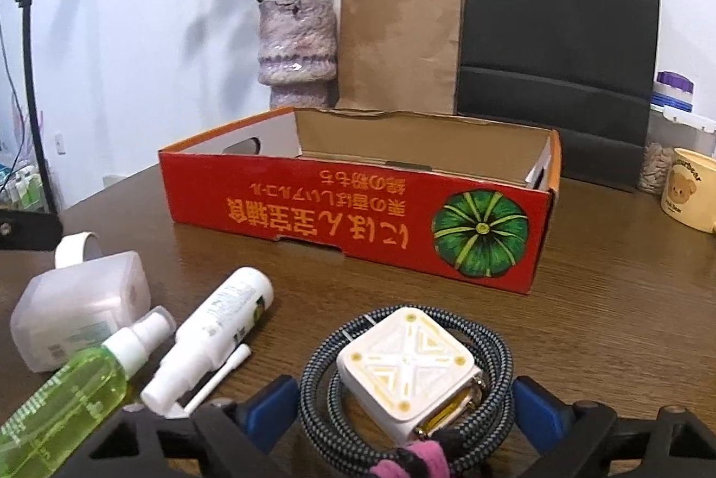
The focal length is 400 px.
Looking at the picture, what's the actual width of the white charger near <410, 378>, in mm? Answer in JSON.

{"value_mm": 40}

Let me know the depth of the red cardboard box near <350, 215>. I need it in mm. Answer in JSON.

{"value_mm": 264}

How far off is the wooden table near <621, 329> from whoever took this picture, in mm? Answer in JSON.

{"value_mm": 226}

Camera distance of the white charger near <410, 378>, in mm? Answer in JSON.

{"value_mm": 131}

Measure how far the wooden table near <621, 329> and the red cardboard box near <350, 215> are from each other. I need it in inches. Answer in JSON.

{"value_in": 7.5}

